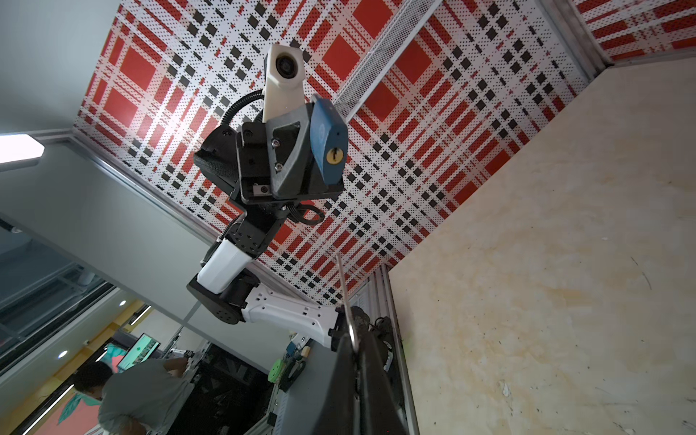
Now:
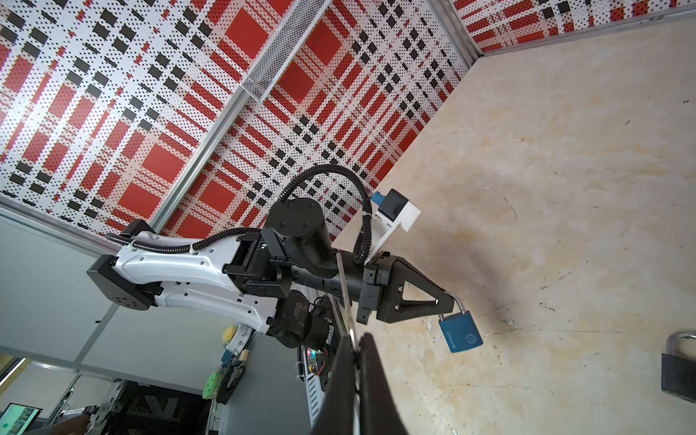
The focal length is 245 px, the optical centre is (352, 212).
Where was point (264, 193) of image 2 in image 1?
[339, 204]
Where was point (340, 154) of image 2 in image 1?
[418, 173]
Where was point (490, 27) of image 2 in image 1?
[628, 31]
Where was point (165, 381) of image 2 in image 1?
[241, 354]
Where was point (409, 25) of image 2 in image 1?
[513, 36]
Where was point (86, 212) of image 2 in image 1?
[203, 206]
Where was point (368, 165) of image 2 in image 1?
[447, 185]
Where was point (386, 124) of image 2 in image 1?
[473, 144]
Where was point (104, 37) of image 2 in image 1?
[231, 69]
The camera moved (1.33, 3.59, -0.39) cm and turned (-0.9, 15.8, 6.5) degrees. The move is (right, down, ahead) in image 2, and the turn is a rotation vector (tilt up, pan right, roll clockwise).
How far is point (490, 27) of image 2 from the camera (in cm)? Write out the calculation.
Same point in image 1: (628, 31)
Lens distortion: small, but non-square pixels can throw off triangulation
Depth by eye ~ 63.4 cm
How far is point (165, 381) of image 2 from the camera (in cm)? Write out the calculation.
Same point in image 1: (241, 354)
Lens distortion: small, but non-square pixels can throw off triangulation
Depth by eye ~ 86.6 cm
